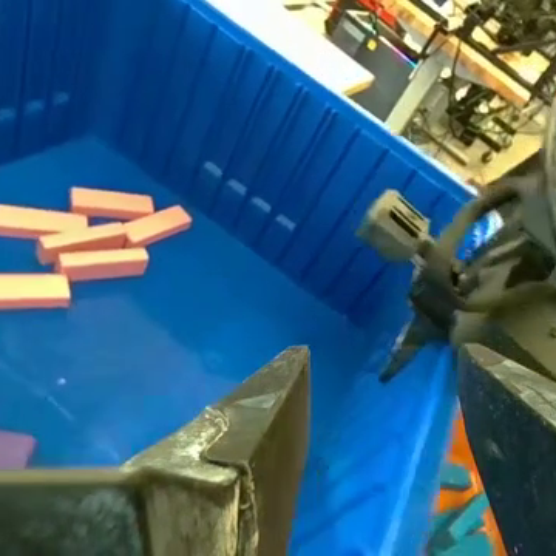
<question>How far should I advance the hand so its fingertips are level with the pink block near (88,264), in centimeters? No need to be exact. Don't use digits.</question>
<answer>Twenty-four centimetres.</answer>
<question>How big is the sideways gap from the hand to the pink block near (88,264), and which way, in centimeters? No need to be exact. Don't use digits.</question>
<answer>Twenty centimetres left.</answer>
